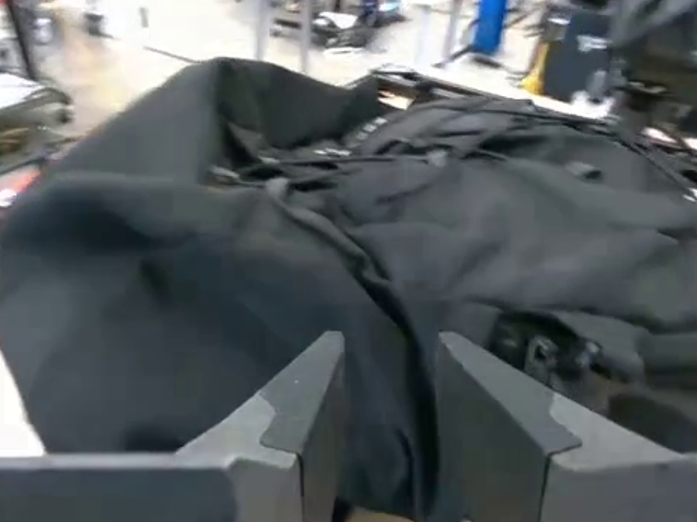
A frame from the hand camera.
The spot at pixel (210,441) has a depth from the camera of 61 mm.
Ranking the spot at pixel (521,507) and the spot at pixel (62,137) by depth, the farther comes out as the spot at pixel (62,137).
From the camera's viewpoint, the farther of the spot at pixel (97,218) and the spot at pixel (261,116) is the spot at pixel (261,116).
The spot at pixel (79,160) lies at roughly 276 mm from the camera.
